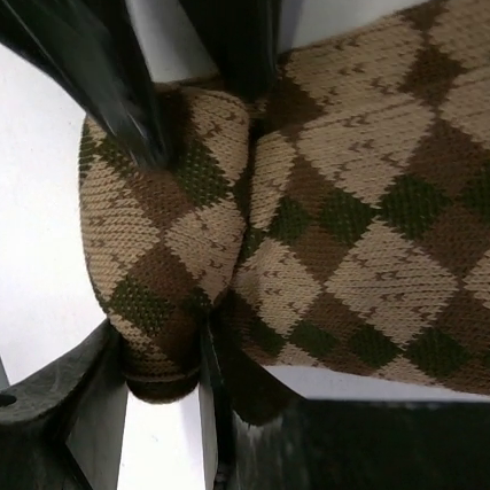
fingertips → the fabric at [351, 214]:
6.9 cm
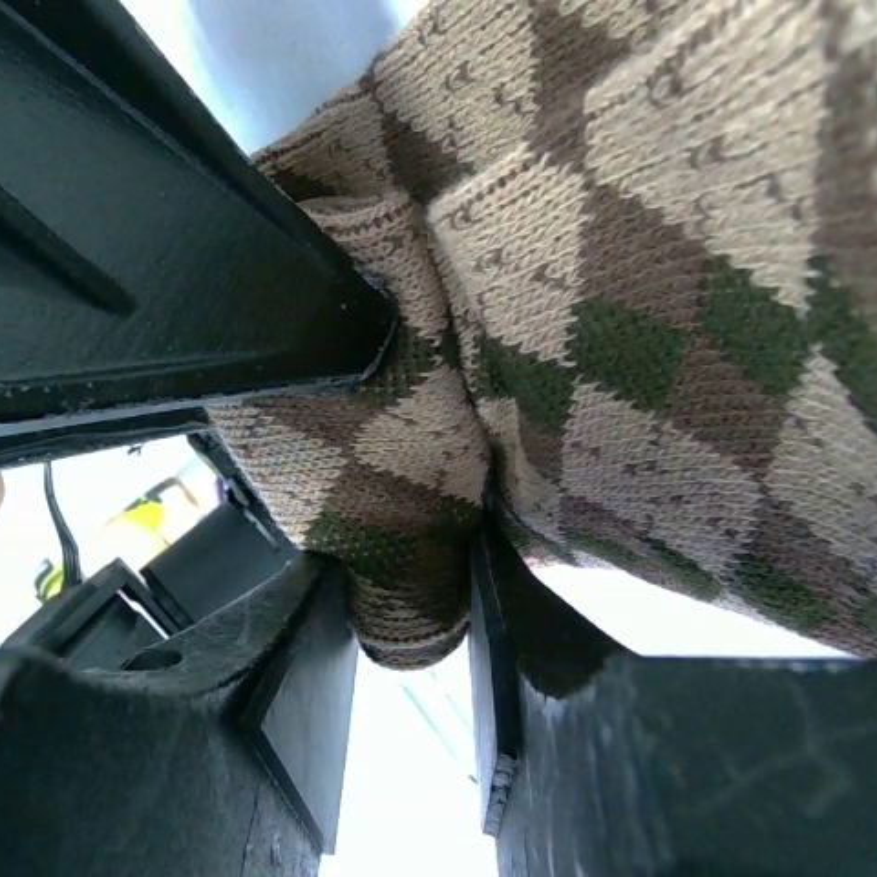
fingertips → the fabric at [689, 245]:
9.4 cm
